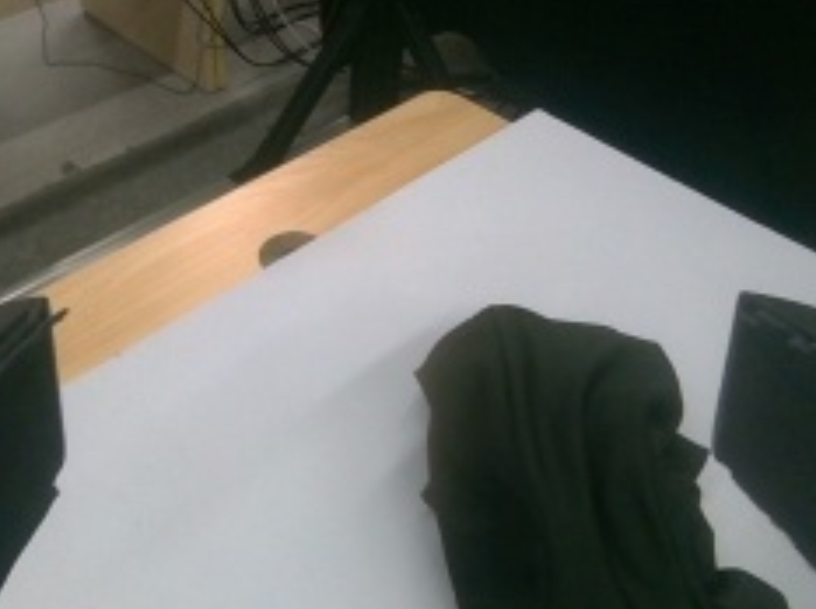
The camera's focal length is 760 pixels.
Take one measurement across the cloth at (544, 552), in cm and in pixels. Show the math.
Physical size ≈ 10.5 cm
Edge pixels: (455, 592), (699, 484)
Apparent size = √((699 - 455)² + (592 - 484)²) = 267 px
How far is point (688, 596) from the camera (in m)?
0.252
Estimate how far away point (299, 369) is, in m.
0.431
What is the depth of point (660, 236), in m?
0.516
